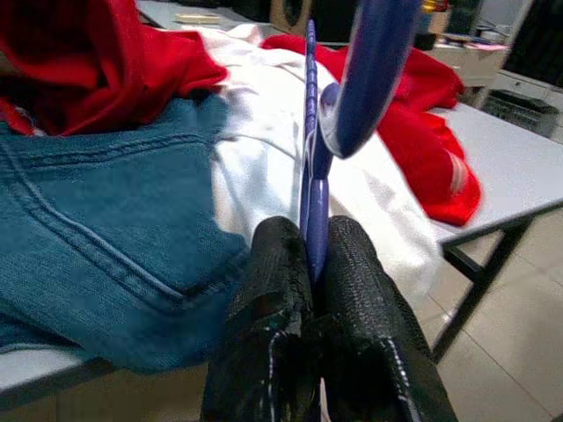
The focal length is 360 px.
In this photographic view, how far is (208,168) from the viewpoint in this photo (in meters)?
0.22

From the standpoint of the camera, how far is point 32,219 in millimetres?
161

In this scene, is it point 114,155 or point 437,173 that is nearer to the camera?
point 114,155

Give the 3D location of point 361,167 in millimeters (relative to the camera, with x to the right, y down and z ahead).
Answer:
(59, -29, 260)

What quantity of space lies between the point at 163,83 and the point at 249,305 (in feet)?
0.73

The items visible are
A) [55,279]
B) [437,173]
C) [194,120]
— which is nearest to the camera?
[55,279]

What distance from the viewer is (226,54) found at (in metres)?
0.39

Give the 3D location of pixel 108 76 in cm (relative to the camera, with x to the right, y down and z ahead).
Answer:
(-10.5, -7.9, 21.4)

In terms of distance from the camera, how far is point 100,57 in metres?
0.21

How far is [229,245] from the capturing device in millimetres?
163

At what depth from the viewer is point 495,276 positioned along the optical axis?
0.63m

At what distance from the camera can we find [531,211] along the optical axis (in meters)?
0.36

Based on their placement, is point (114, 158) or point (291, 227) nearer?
point (291, 227)

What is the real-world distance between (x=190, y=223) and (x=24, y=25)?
160mm

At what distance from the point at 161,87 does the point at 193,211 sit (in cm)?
12.4

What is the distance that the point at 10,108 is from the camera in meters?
0.21

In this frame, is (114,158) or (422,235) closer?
(114,158)

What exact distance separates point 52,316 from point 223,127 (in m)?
0.17

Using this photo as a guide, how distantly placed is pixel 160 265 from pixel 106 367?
74mm

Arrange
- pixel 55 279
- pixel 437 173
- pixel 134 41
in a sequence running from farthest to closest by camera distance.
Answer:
pixel 437 173
pixel 134 41
pixel 55 279

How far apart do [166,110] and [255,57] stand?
6.01 inches

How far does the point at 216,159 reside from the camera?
0.24 m

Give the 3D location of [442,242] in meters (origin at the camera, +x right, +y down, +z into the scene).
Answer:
(0.135, 0.029, 0.294)
